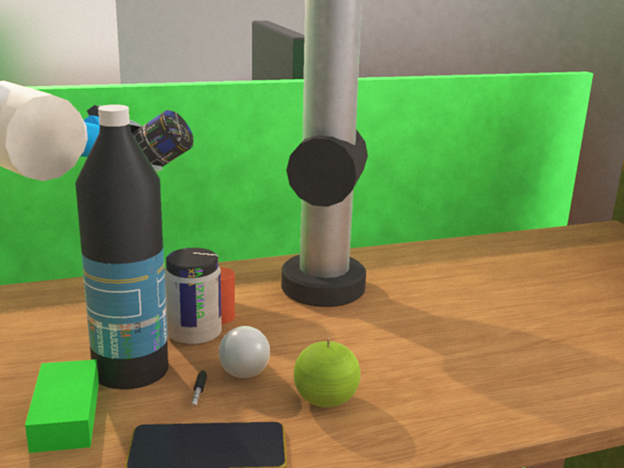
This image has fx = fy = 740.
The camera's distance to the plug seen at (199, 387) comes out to 83cm.
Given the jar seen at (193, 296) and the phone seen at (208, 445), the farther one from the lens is the jar.
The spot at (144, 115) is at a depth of 121cm.
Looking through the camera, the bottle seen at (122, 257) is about 78cm away.
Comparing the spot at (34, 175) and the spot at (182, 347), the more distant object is the spot at (182, 347).
